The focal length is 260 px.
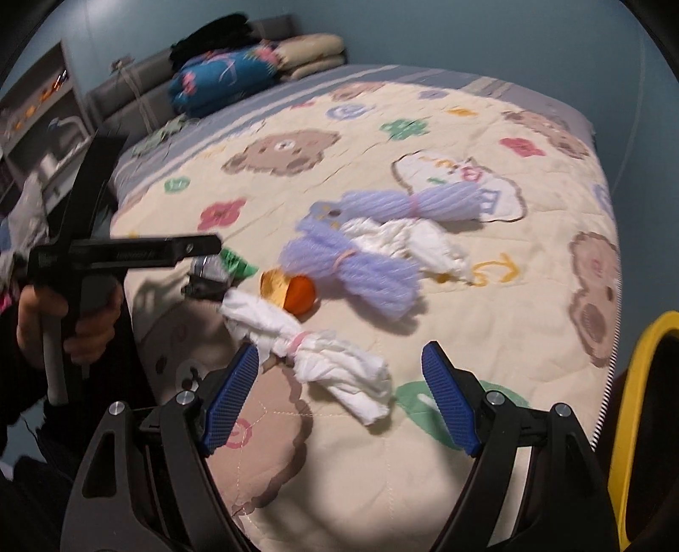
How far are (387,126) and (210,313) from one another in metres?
0.450

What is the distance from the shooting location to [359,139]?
430mm

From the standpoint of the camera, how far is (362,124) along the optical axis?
0.477 m

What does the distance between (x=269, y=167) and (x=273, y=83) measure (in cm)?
140.2

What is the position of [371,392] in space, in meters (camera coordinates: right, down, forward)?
(0.019, 0.070, 0.146)

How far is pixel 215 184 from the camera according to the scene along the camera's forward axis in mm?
420

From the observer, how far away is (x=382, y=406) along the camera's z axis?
144mm

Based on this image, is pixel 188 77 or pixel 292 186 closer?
pixel 292 186

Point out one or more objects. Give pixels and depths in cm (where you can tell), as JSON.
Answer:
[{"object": "foil wrapper", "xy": [221, 268], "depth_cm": 22.9}, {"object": "pink band", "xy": [298, 342]}, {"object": "purple nets", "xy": [361, 268]}, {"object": "shelf", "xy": [38, 123]}, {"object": "orange wrapper", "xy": [293, 289], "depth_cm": 20.7}]

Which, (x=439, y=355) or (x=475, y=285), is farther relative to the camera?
(x=475, y=285)

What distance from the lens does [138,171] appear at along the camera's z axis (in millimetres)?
799

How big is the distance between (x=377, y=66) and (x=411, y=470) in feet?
6.572

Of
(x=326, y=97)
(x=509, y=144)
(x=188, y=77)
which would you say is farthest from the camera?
(x=188, y=77)

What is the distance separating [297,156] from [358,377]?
1.334 ft

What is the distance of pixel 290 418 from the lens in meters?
0.156

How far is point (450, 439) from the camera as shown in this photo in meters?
0.131

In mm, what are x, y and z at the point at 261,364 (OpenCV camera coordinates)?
(-61, 68, 187)

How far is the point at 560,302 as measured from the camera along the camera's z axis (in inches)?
6.69
